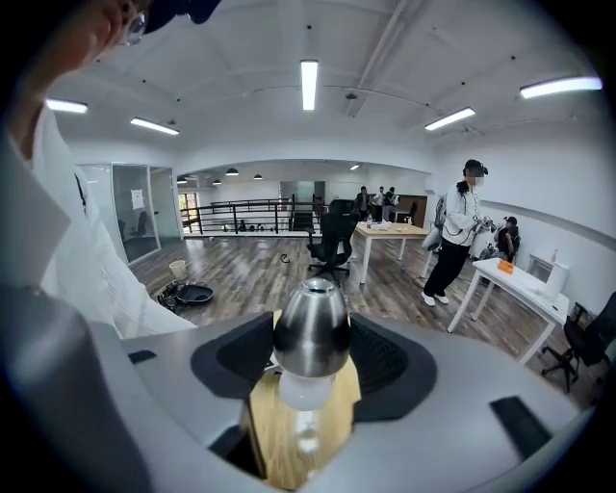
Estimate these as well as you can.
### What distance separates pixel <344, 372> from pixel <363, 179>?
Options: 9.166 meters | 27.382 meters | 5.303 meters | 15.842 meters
5.303 meters

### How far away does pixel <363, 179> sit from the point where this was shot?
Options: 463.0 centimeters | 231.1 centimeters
463.0 centimeters

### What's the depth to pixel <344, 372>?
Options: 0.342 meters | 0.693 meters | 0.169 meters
0.342 meters

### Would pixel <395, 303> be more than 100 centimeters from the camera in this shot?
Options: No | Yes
Yes

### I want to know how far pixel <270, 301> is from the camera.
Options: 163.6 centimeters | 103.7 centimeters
163.6 centimeters

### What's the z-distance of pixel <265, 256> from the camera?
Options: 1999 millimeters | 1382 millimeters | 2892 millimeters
2892 millimeters

